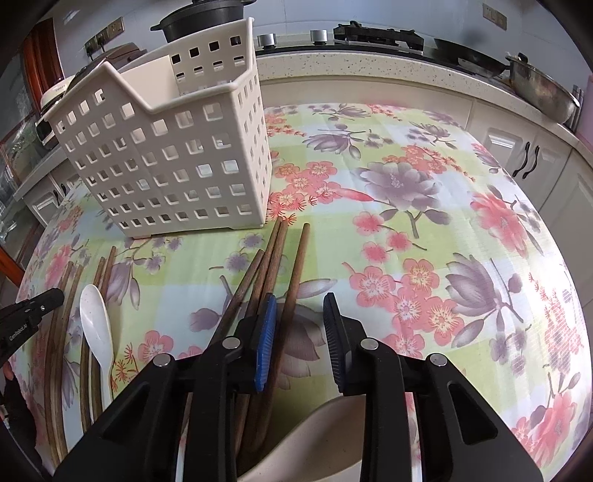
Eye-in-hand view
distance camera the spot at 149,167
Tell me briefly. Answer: The depth is 4.6 in.
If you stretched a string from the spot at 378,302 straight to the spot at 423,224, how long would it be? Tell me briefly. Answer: My estimate is 3.2 in.
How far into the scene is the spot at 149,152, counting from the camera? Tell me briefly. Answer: Somewhere near 4.3 in.
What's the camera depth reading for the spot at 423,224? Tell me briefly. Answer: Roughly 6.5 in.
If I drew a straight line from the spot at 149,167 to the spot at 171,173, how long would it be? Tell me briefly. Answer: Somewhere around 0.7 in.
